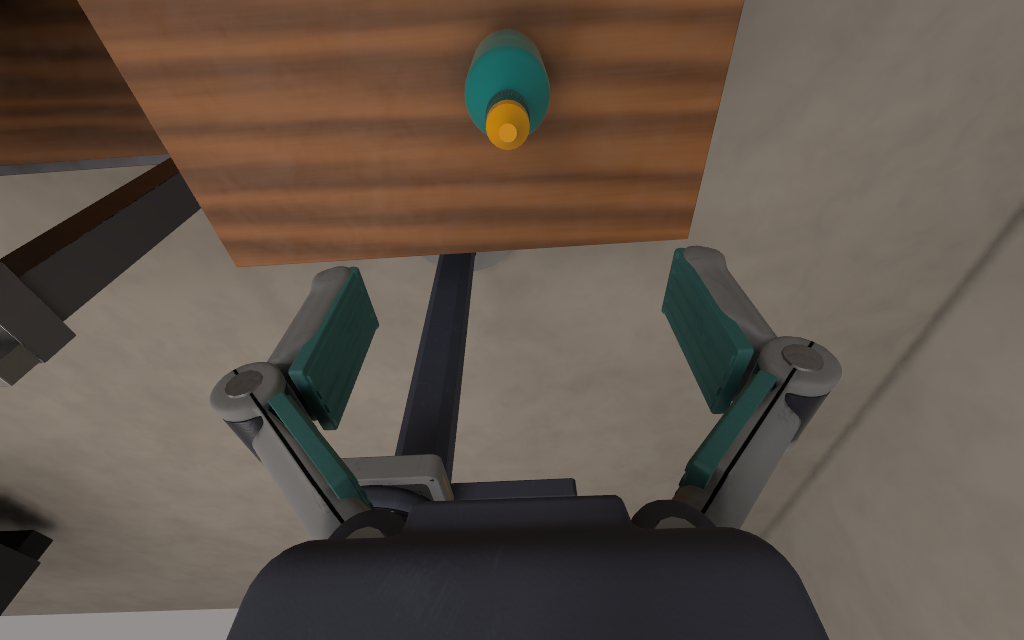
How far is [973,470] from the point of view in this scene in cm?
153.8

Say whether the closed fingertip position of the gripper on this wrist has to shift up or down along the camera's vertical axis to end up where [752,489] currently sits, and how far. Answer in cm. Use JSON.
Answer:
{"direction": "down", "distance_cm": 4.2}

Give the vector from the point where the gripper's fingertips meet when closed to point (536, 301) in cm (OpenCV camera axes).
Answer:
(9.1, -5.9, 143.3)

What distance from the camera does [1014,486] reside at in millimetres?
1409

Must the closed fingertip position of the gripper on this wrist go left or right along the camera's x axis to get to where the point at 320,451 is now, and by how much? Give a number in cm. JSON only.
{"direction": "left", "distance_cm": 3.8}

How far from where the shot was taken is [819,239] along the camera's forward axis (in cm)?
140.7

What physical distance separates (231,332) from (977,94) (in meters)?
2.510

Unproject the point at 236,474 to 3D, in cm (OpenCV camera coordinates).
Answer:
(-156.6, 87.8, 237.1)

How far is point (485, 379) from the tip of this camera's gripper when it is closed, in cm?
174.7

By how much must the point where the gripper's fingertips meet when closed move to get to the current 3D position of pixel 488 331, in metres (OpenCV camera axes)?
(-0.095, 0.057, 1.531)

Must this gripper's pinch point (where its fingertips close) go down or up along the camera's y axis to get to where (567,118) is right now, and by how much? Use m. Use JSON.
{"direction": "up", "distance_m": 0.210}

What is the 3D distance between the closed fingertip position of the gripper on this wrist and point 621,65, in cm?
39.6

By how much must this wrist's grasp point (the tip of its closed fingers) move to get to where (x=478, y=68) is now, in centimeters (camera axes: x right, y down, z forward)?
(-2.8, -18.6, 19.0)

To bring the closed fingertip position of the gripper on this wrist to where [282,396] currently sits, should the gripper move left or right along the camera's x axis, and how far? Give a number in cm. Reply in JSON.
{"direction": "left", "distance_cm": 5.2}

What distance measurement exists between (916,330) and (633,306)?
1.181 m

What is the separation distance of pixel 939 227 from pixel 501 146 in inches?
70.95

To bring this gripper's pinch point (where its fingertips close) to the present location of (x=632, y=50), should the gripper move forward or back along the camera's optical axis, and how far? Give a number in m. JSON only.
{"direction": "forward", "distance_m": 0.280}

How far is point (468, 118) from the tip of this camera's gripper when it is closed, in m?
0.385

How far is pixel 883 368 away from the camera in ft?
6.026

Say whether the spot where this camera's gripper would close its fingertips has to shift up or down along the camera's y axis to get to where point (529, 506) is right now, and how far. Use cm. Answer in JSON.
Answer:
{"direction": "down", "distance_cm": 3.8}
